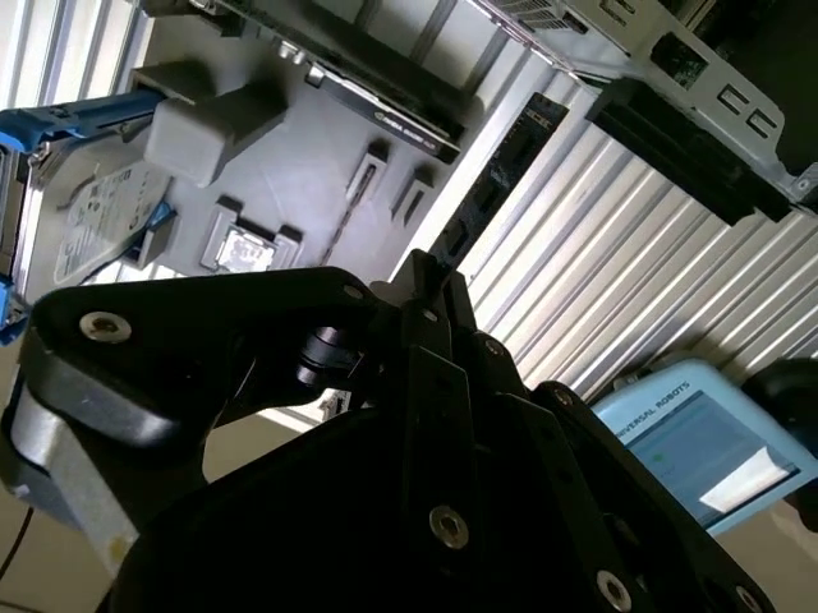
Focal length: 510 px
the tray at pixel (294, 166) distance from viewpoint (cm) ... 34.6
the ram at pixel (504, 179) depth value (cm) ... 13.6
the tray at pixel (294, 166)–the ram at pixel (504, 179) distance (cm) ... 24.2
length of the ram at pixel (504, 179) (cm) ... 5.2
